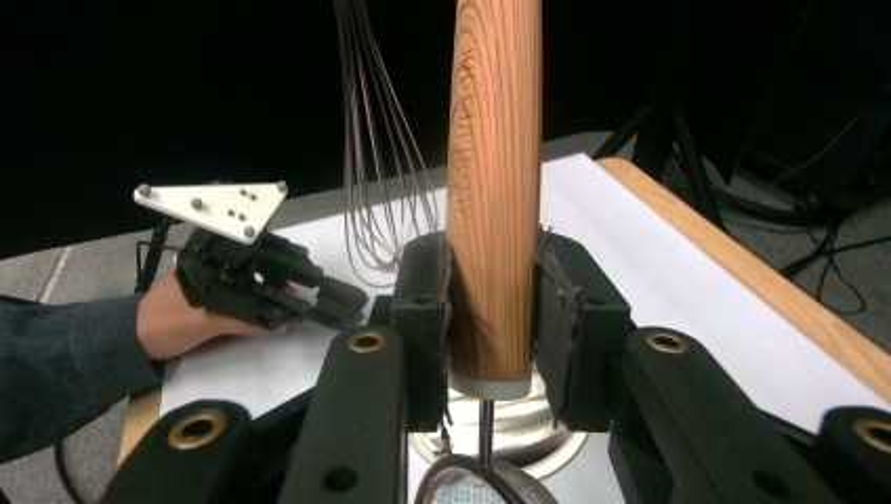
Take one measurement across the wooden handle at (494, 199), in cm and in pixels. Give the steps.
True span ~ 1.9 cm
Endpoints: (449, 199), (539, 200)
Span in pixels = sqrt((539 - 449)**2 + (200 - 199)**2) = 90 px
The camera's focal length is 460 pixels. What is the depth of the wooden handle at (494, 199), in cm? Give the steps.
Distance = focal length * true span / span in pixels = 460 * 1.9 / 90 = 9.7 cm
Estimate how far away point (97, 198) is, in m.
1.168
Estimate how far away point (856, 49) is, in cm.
115.9
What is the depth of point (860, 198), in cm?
134.7
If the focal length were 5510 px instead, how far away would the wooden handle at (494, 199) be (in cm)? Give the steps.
Distance = focal length * true span / span in pixels = 5510 * 1.9 / 90 = 116.3 cm
